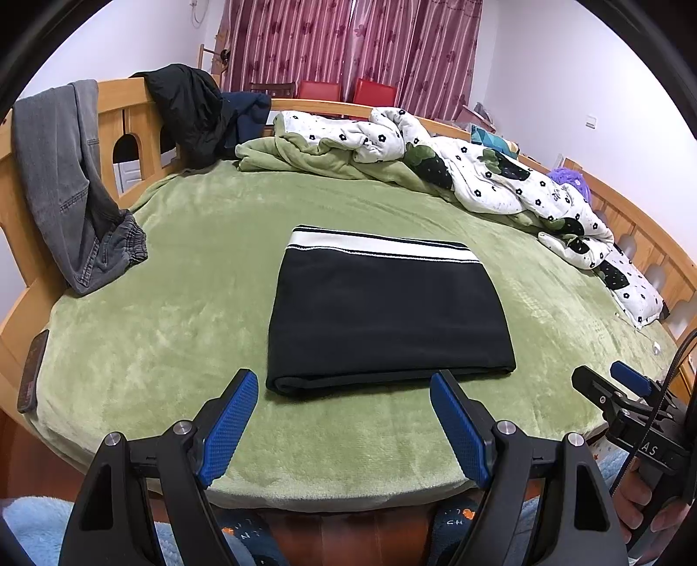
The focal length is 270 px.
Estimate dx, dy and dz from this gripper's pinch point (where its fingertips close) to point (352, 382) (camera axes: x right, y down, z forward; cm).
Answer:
(0.9, 4.7, 13.8)

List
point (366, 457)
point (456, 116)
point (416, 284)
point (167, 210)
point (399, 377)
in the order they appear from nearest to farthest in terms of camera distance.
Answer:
point (366, 457) → point (399, 377) → point (416, 284) → point (167, 210) → point (456, 116)

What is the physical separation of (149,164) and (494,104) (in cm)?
275.7

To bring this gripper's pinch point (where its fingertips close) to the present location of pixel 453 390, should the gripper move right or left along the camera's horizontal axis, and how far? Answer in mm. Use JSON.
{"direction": "right", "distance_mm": 43}

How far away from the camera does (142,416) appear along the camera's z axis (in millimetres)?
210

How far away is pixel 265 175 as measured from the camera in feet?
2.589

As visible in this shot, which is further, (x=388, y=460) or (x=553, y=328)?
(x=553, y=328)

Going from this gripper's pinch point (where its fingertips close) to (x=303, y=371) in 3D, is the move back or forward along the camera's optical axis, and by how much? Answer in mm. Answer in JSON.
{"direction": "forward", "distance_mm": 122}

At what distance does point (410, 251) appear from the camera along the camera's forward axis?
1.416 feet

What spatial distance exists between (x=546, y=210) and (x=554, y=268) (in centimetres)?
26.6

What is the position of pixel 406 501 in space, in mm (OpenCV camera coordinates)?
(69, 221, 232)

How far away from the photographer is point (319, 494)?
0.688 feet

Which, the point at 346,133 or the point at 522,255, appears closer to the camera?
the point at 522,255

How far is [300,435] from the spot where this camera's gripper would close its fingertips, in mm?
155

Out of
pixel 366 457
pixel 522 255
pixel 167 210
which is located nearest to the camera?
pixel 366 457

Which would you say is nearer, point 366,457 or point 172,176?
point 366,457

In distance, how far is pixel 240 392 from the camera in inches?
3.77

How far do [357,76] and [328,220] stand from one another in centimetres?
214.2

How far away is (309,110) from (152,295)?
3.322 feet

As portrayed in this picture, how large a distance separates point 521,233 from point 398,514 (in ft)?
3.169

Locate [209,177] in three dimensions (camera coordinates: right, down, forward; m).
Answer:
(-0.447, -0.413, 0.739)

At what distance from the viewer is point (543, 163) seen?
131.9 cm

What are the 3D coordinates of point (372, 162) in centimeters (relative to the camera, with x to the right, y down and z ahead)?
(9.6, -47.1, 81.2)

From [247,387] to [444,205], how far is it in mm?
877

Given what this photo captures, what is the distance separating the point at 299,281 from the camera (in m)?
0.365

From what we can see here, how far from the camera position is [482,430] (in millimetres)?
71

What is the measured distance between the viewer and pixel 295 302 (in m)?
0.335
